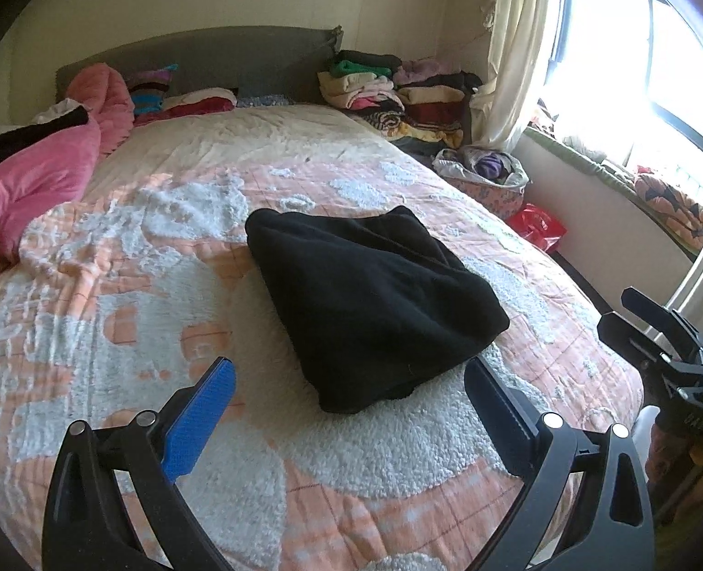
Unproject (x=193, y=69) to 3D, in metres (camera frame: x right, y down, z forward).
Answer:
(-0.990, -1.357, 1.173)

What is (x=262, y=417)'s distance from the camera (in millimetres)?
188

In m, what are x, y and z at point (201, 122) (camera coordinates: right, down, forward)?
(-0.699, -0.762, 1.020)

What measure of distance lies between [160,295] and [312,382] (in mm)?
198

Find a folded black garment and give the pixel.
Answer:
(372, 303)

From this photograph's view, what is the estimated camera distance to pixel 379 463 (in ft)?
0.57

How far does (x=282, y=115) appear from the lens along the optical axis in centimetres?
114.9

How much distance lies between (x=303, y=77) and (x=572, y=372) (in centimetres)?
208.5

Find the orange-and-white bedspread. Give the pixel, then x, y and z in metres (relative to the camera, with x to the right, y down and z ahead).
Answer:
(118,312), at (-0.250, 0.030, 0.227)

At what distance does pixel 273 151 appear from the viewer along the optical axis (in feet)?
2.28

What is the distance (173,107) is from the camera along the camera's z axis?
113.7cm

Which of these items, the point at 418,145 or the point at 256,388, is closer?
the point at 256,388

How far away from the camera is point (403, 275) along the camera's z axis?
0.25m

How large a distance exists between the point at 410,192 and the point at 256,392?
50.2 centimetres

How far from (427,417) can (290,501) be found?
0.12 meters

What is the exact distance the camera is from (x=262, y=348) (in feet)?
0.78

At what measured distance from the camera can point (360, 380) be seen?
17.5cm

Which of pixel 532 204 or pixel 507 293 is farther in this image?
pixel 532 204

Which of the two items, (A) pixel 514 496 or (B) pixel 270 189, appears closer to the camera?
(A) pixel 514 496
